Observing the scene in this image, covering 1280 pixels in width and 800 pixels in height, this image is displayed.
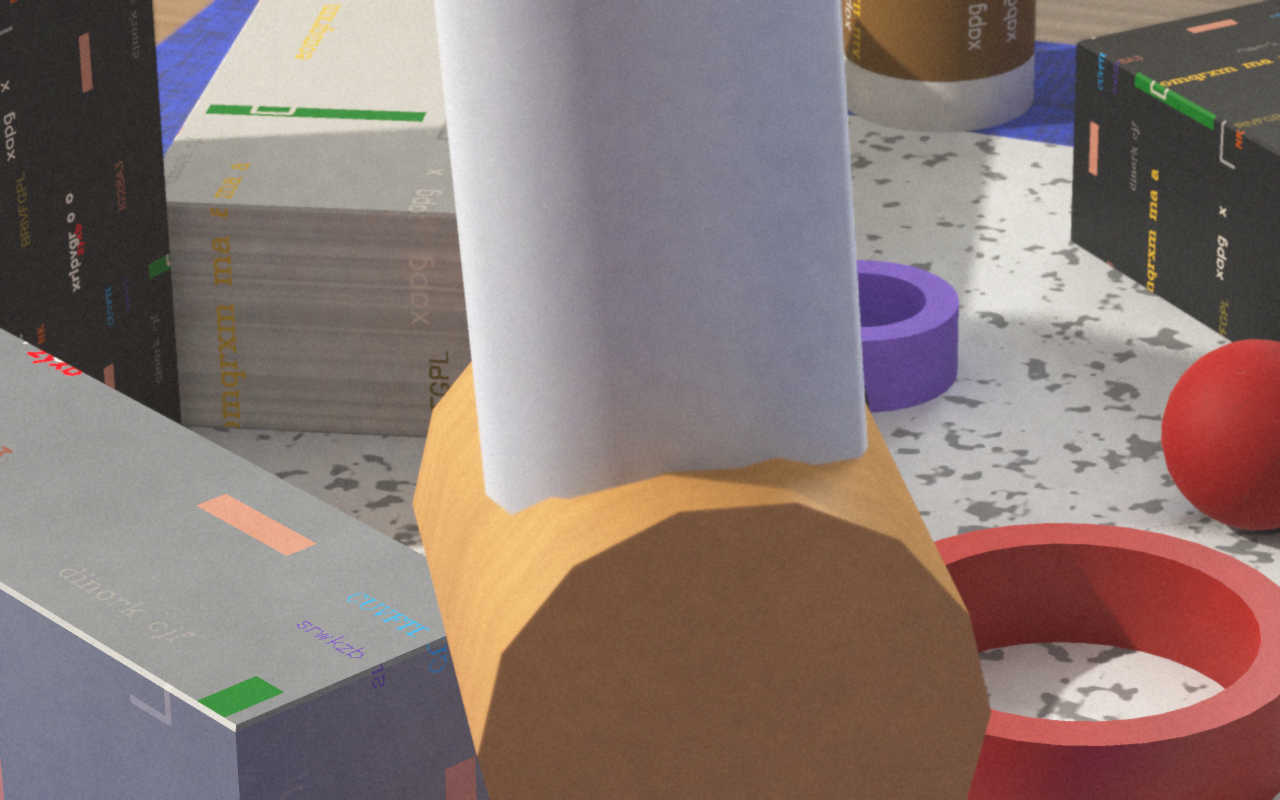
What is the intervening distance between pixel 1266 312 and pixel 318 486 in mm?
235

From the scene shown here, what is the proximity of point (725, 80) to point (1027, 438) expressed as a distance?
0.516m

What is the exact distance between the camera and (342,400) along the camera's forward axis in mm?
1021

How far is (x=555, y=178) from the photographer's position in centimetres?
51.6

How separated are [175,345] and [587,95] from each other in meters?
0.511

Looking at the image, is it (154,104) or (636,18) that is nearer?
(636,18)

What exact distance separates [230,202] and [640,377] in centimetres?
49.1

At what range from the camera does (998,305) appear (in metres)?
1.087

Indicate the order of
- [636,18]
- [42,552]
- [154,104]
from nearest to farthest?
[636,18]
[42,552]
[154,104]

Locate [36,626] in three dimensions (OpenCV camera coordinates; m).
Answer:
(-0.110, 0.041, 0.784)

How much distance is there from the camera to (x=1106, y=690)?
90.8 cm

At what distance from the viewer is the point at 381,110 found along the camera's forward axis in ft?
3.461

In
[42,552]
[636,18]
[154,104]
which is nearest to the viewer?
[636,18]

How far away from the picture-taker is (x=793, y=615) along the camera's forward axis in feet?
1.738

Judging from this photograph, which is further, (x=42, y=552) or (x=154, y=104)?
(x=154, y=104)

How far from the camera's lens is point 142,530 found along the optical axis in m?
0.809

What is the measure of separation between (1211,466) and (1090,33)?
68.0 cm

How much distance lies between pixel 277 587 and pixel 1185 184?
0.355m

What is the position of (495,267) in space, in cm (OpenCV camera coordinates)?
(-1.8, -1.6, 52.9)

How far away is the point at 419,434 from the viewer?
1022mm

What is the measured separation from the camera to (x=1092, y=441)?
1.016m

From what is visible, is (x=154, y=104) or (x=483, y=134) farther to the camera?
(x=154, y=104)

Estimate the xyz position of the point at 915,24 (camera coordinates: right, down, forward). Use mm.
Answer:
(75, -103, 1179)
